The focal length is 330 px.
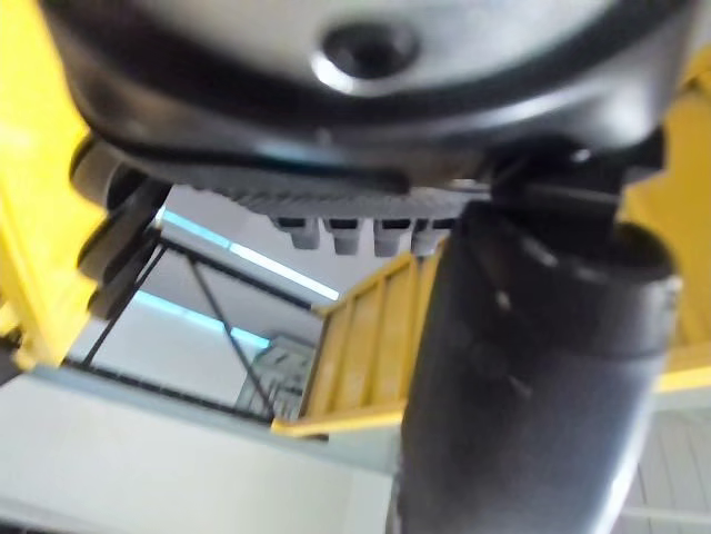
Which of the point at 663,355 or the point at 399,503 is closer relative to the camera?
the point at 663,355

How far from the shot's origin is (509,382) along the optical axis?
0.05 meters

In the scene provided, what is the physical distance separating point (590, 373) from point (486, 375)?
1.4cm

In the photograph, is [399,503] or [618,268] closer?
[618,268]

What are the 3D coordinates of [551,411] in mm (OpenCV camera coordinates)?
(26, 18, 48)

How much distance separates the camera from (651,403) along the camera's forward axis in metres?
0.05

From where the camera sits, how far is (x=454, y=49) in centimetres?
4.0

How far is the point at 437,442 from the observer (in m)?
0.06

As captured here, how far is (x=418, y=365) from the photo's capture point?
0.215 ft

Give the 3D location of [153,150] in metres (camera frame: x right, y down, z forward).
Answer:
(-0.035, -0.021, 0.053)

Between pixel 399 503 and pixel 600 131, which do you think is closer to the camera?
pixel 600 131

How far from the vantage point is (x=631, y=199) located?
0.816 ft

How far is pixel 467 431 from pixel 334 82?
5.6 centimetres

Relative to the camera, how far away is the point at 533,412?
49mm

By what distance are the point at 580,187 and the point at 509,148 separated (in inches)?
0.45

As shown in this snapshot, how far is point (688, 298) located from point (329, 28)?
26.1 cm

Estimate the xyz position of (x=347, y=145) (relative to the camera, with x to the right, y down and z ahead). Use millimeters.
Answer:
(-4, -20, 48)

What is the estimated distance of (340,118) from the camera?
4.7cm

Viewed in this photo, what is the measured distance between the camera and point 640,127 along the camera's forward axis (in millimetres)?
46

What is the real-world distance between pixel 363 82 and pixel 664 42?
3.6cm

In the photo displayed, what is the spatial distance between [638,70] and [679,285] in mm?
233
